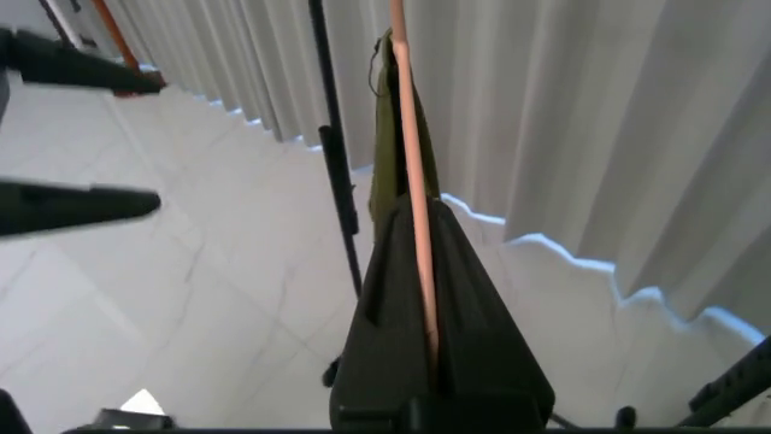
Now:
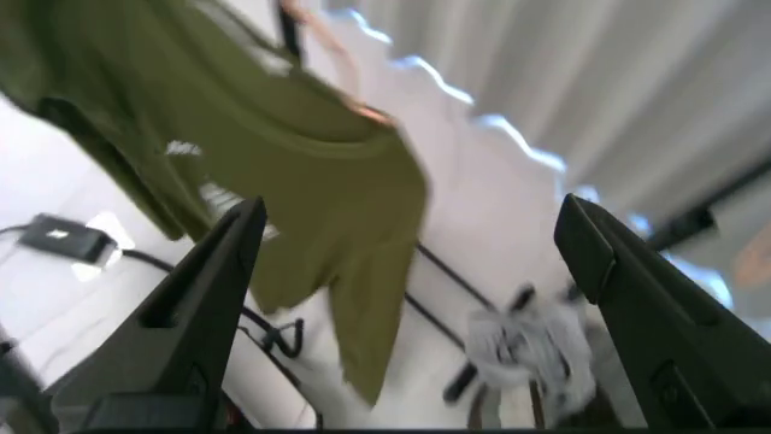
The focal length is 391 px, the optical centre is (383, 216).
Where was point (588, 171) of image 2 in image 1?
[645, 270]
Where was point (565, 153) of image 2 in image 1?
[613, 259]
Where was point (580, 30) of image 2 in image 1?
[594, 147]
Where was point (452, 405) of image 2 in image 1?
out of view
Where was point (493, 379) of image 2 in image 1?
out of view
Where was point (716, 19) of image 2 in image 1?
[722, 118]
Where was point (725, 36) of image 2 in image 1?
[738, 130]
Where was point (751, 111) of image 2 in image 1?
out of view
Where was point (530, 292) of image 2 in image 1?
[632, 419]
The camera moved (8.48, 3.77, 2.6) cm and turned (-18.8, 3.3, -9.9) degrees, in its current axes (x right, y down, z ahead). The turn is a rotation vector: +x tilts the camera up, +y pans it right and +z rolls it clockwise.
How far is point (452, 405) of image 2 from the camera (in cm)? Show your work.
In image 1: out of view, so can't triangulate
Estimated depth ≈ 100.6 cm
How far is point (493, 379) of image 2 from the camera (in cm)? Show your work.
In image 1: out of view, so can't triangulate
Estimated depth ≈ 67.5 cm
